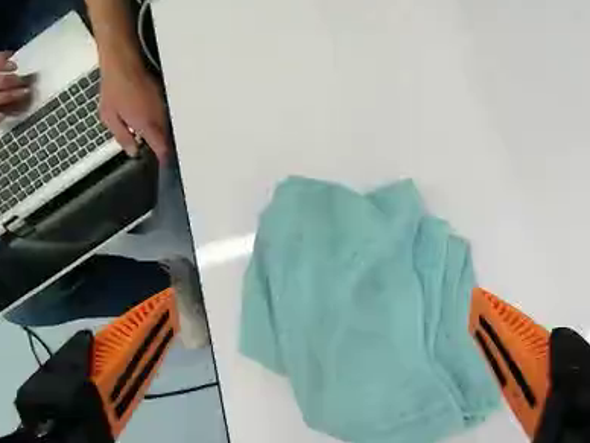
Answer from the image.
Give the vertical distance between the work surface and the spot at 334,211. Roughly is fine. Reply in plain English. The spot at 334,211 is 4 centimetres above the work surface.
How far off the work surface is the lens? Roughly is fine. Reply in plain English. The lens's height over the work surface is 31 centimetres.
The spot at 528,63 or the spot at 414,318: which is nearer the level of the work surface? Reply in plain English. Of the spot at 528,63 and the spot at 414,318, the spot at 528,63 is lower.
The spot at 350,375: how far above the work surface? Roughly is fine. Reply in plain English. Relative to the work surface, the height of the spot at 350,375 is 5 centimetres.
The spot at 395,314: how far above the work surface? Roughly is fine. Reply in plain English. The spot at 395,314 is 4 centimetres above the work surface.
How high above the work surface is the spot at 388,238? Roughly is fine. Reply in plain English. The spot at 388,238 is 4 centimetres above the work surface.
